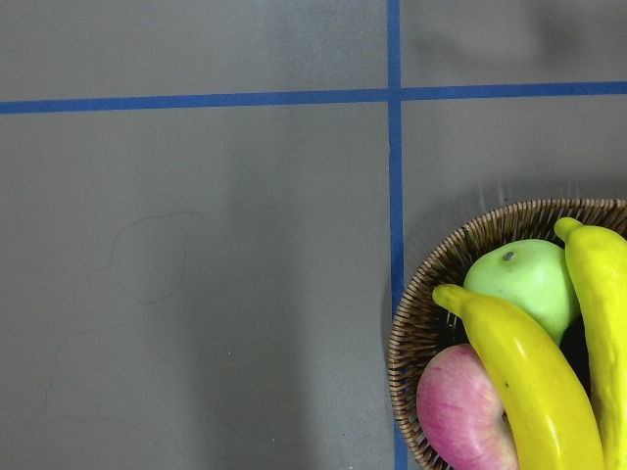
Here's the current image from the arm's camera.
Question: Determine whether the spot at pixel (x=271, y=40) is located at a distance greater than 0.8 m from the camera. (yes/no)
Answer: no

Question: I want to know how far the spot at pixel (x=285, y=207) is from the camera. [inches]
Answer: 14.1 in

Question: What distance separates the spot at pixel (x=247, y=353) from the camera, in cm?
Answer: 35.8 cm

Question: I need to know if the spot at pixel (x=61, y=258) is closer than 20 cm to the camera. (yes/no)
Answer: no

